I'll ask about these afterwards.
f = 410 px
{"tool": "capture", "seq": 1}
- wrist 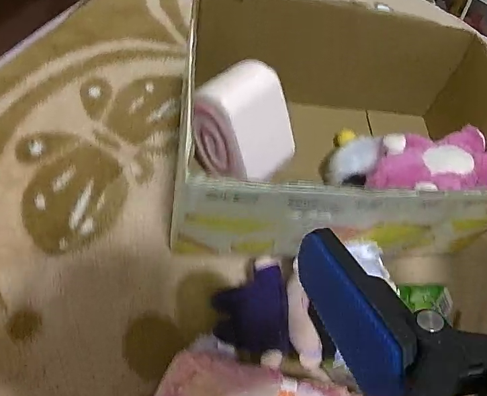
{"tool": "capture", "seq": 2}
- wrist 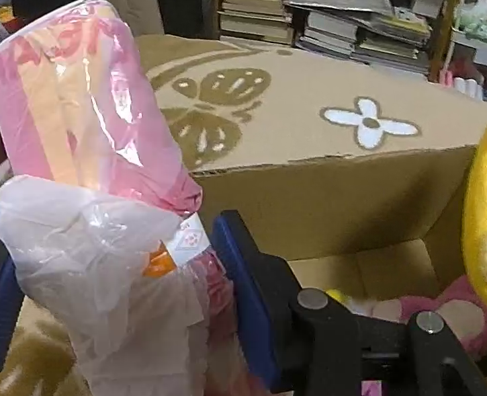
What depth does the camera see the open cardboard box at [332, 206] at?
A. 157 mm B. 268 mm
B
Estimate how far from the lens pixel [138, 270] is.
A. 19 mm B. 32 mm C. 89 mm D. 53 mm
C
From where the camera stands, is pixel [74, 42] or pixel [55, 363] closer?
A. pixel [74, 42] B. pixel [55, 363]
A
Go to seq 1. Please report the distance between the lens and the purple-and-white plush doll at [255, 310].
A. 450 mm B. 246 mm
B
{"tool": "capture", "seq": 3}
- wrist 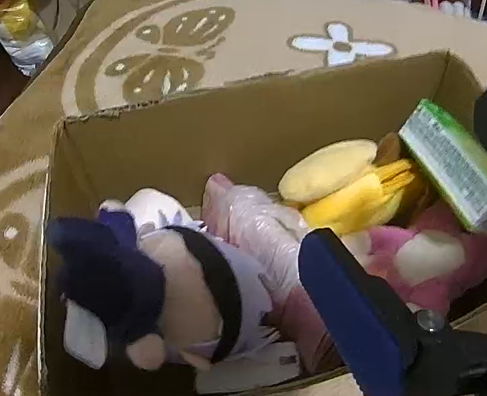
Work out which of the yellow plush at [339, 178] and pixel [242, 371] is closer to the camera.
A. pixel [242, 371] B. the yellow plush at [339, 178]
A
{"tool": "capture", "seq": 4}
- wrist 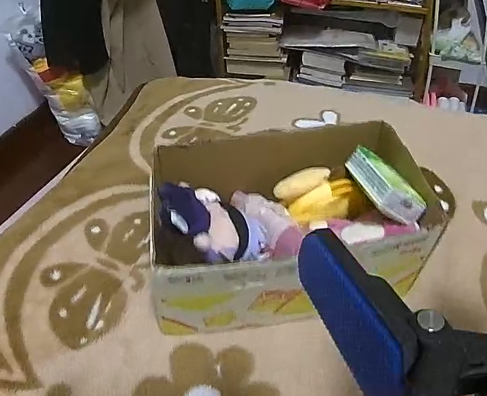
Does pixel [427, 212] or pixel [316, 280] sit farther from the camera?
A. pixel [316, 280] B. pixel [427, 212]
B
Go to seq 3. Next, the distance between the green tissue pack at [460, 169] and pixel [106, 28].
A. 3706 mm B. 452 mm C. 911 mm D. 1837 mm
B
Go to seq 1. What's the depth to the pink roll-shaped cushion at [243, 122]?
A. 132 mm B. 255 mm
B
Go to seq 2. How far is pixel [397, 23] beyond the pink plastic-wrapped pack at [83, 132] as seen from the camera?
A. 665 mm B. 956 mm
B
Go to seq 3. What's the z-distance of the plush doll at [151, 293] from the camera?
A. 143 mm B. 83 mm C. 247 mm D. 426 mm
A
